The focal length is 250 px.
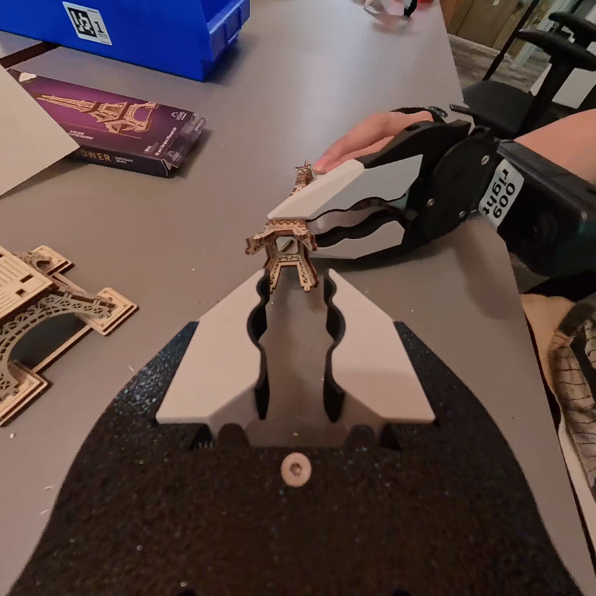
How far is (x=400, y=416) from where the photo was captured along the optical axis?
0.210 ft

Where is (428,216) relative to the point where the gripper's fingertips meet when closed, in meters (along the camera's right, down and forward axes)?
(0.098, -0.047, 0.035)

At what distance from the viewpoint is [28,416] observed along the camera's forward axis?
0.130m

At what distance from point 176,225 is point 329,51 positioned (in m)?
0.523

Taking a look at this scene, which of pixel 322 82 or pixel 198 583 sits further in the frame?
pixel 322 82

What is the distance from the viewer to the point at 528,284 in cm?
43.2

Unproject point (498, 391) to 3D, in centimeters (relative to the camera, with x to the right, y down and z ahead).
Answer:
(14.5, 6.8, 18.1)

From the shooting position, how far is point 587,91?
2.431 meters

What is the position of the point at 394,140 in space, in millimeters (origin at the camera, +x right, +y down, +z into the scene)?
(58, -94, 149)

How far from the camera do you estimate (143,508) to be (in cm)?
4.5

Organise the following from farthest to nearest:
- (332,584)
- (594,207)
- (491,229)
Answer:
(491,229) > (594,207) > (332,584)

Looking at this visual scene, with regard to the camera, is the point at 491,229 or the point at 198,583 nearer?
the point at 198,583

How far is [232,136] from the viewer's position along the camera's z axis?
0.940 ft

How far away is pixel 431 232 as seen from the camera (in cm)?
20.1

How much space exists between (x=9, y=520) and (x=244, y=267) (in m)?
0.174

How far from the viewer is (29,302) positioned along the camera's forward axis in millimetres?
125

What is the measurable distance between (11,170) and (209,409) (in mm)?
267

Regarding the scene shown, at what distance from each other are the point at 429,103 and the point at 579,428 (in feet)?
1.630

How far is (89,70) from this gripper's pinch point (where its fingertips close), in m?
0.394

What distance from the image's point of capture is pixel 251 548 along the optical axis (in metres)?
0.041

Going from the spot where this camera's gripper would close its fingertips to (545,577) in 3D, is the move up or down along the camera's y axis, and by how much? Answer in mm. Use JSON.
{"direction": "down", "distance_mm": 60}

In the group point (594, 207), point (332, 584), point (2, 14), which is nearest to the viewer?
point (332, 584)

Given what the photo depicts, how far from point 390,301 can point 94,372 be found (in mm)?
207

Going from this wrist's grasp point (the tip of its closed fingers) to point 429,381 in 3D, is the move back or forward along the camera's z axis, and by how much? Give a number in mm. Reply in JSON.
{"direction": "back", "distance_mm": 80}

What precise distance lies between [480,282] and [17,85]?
1.338 ft

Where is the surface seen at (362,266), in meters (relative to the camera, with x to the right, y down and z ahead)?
(0.056, -0.028, 0.220)

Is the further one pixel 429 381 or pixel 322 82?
pixel 322 82
